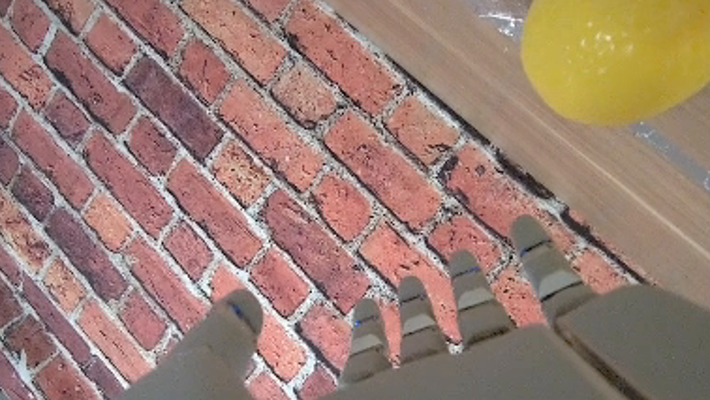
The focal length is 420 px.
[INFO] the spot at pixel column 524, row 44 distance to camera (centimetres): 17
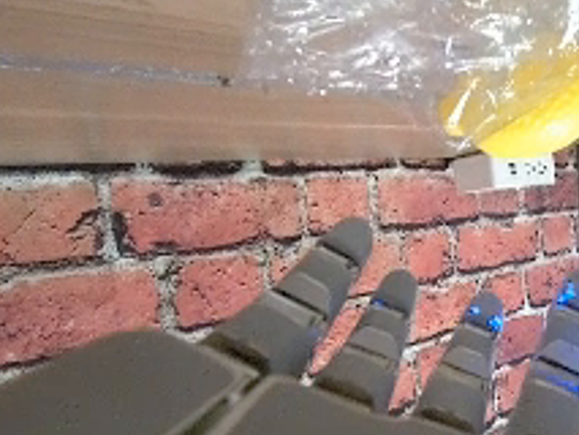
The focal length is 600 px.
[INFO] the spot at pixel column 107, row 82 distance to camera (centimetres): 34
